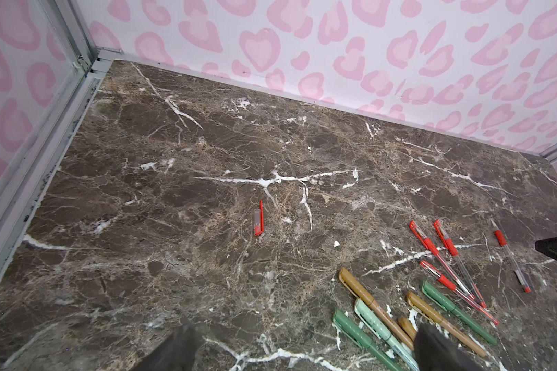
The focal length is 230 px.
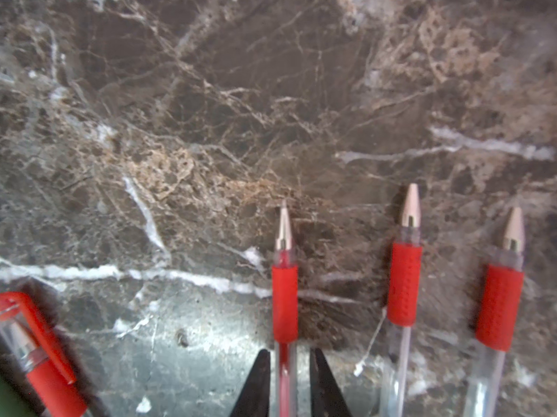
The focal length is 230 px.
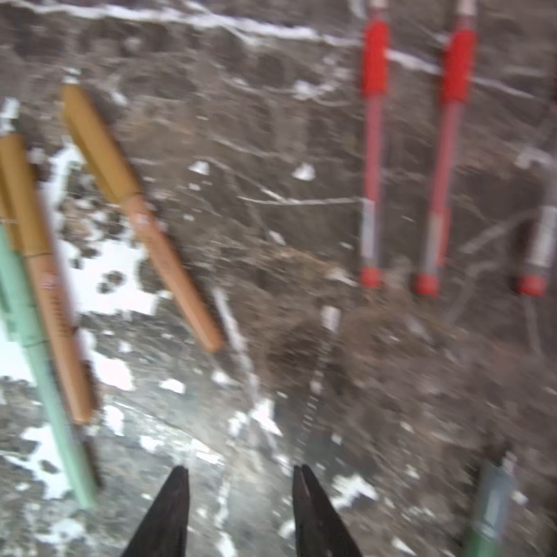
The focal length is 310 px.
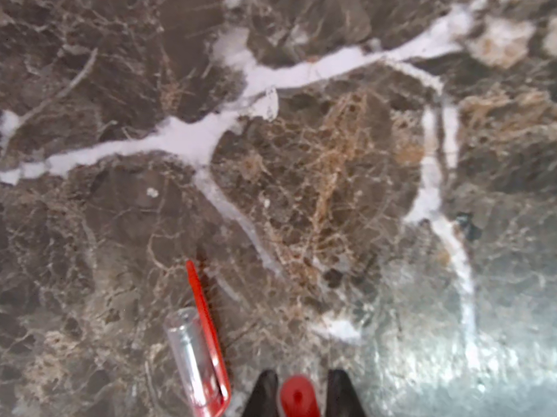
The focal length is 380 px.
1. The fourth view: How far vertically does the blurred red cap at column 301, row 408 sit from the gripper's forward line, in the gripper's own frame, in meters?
down: 0.031 meters
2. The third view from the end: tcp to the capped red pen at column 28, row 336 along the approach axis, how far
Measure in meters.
about 0.008 meters
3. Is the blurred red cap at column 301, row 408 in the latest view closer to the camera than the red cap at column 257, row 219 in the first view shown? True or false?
true
